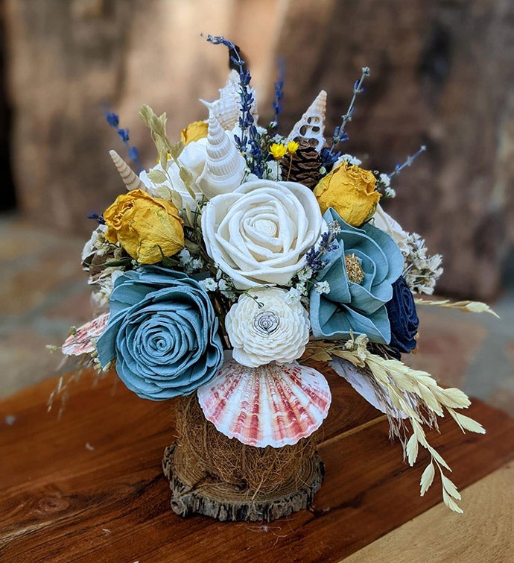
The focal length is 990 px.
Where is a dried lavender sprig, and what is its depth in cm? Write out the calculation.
Position in the image: (245, 109)
Opposite edges: (227, 39), (260, 177)
Size in pixels = √((260 − 227)² + (177 − 39)²) = 142 px
Real size ≈ 7.9 cm
Distance = focal length × real size ÷ size in pixels = 990 × 7.9 ÷ 142 = 55.1 cm
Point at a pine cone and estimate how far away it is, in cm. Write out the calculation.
Position in the image: (303, 165)
Opposite edges: (301, 183), (306, 139)
Size in pixels = √((306 − 301)² + (183 − 139)²) = 44 px
Real size ≈ 2.5 cm
Distance = focal length × real size ÷ size in pixels = 990 × 2.5 ÷ 44 = 56.2 cm
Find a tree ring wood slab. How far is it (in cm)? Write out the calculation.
Position in the image: (234, 496)
Opposite edges: (170, 487), (313, 496)
Size in pixels = √((313 − 170)² + (496 − 487)²) = 143 px
Real size ≈ 8.4 cm
Distance = focal length × real size ÷ size in pixels = 990 × 8.4 ÷ 143 = 58.2 cm
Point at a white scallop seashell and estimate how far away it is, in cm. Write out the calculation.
Position in the image: (266, 403)
Opposite edges: (199, 401), (328, 403)
Size in pixels = √((328 − 199)² + (403 − 401)²) = 129 px
Real size ≈ 7.0 cm
Distance = focal length × real size ÷ size in pixels = 990 × 7.0 ÷ 129 = 53.7 cm
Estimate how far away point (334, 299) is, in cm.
54.5
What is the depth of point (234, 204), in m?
0.544
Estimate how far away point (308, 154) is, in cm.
56.7
